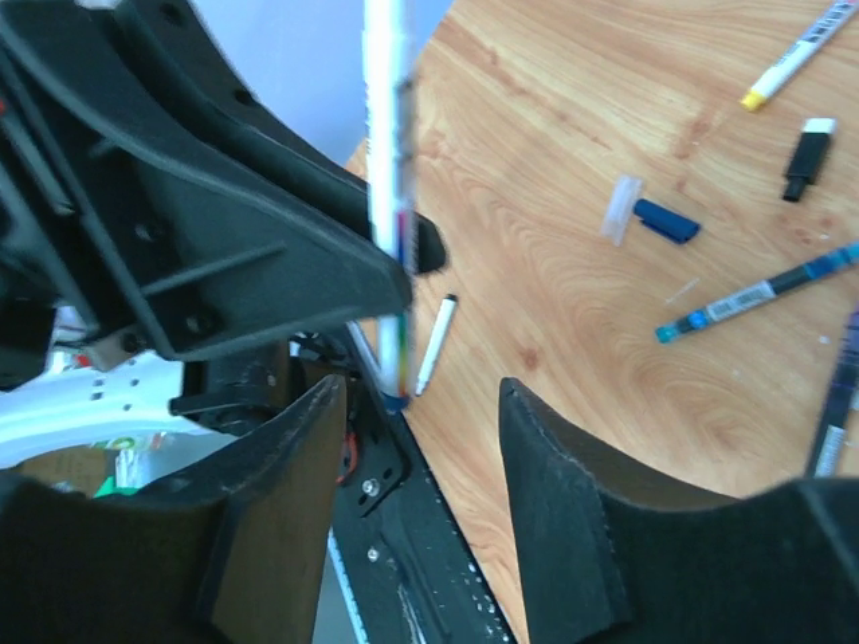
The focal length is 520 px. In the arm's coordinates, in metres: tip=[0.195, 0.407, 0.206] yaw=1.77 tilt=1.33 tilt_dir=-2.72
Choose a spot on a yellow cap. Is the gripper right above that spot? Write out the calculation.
Yellow cap: pixel (753, 99)
Spot straight below the gripper: (659, 451)
Error right in the image: about 0.086 m
Error up in the image: about 0.179 m
Image right, in the arm's axes = (cos(yaw), sin(yaw)) = (cos(1.77), sin(1.77)) = (-0.198, 0.980)
Image up, in the arm's axes = (-sin(yaw), cos(yaw)) = (-0.980, -0.198)
Move = error right * image right + error up * image up = 0.086 * (-0.198, 0.980) + 0.179 * (-0.980, -0.198) = (-0.192, 0.049) m
Target = tip + move = (0.195, 0.407) + (-0.192, 0.049) = (0.003, 0.456) m
Distance to move = sqrt((-0.192)^2 + 0.049^2) = 0.198 m
Lined up (within 0.02 m)? 0.198 >= 0.02, so no
